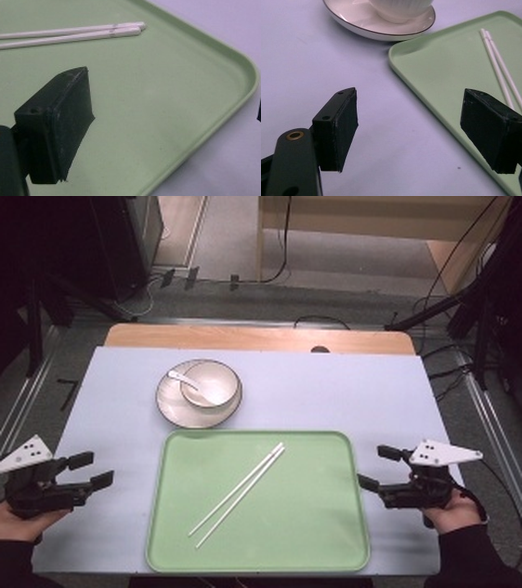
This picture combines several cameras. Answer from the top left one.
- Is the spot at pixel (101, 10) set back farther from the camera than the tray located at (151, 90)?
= Yes.
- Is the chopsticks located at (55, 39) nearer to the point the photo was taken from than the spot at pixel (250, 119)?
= No.
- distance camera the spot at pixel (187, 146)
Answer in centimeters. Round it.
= 17
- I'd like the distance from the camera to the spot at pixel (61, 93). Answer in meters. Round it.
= 0.09
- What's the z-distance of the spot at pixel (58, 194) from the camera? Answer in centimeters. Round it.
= 17
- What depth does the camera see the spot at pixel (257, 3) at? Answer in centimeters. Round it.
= 25
